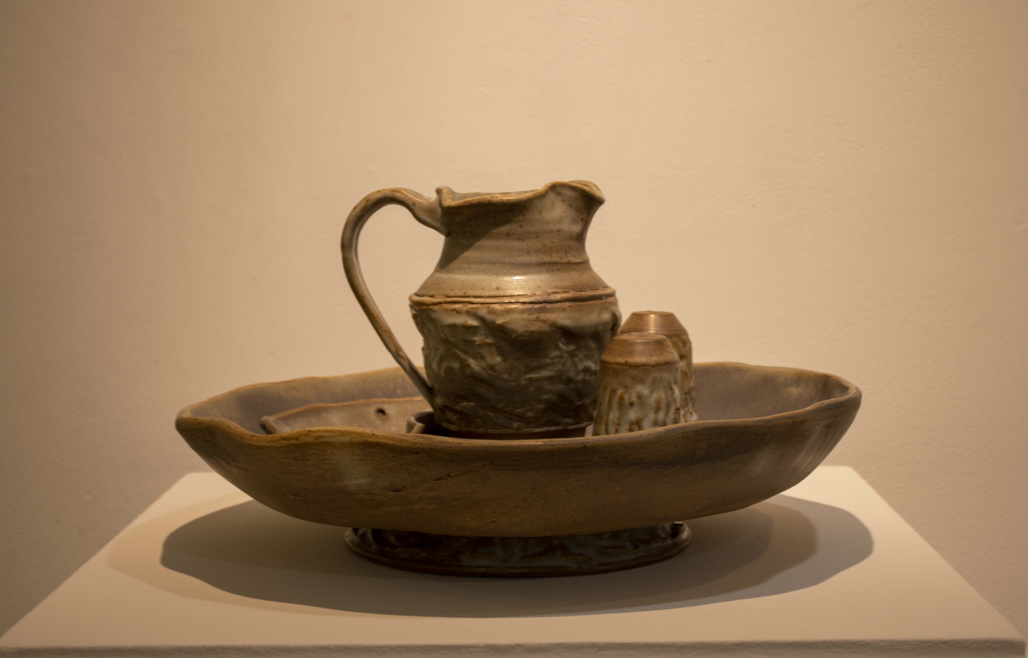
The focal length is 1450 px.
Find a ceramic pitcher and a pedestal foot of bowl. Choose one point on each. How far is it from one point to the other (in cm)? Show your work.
Ceramic pitcher: pixel (503, 308), depth ~ 93.0 cm
Pedestal foot of bowl: pixel (521, 550), depth ~ 90.2 cm
Offset in the image plane ~ 15.1 cm
Depth offset = 93.0 - 90.2 = 2.8 cm
Total distance = sqrt(offset in the image plane**2 + depth offset**2) = sqrt(15.1**2 + 2.8**2) = 15.4 cm
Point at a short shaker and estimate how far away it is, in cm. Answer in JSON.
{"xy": [679, 344], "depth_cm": 101.2}
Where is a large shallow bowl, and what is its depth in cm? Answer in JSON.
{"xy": [529, 471], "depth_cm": 80.3}
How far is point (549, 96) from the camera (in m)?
1.347
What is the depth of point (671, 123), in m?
1.349
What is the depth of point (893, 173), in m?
1.352
